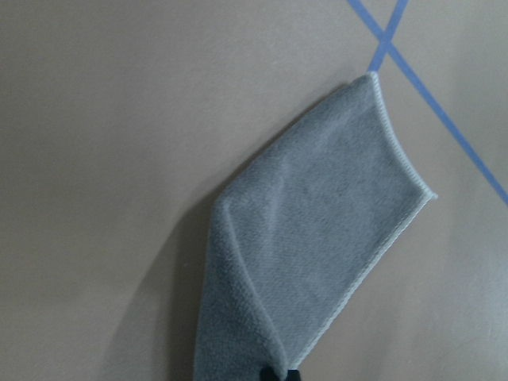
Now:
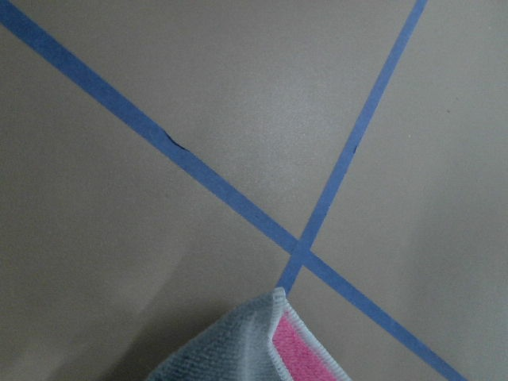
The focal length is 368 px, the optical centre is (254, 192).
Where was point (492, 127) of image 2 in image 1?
out of view
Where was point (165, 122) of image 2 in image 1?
out of view
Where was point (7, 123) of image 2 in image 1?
out of view
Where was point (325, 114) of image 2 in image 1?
out of view
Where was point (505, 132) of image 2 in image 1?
out of view
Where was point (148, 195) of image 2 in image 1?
out of view
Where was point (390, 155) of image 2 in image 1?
out of view
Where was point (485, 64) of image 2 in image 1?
out of view
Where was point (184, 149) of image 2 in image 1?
out of view
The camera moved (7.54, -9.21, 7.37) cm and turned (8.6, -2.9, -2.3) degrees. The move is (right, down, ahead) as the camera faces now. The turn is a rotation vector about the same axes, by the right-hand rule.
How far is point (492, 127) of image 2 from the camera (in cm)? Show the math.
Same point in image 1: out of view, so can't triangulate
Estimated depth ≈ 34.7 cm
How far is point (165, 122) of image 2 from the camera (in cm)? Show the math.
Same point in image 1: out of view, so can't triangulate
Estimated depth ≈ 18.4 cm
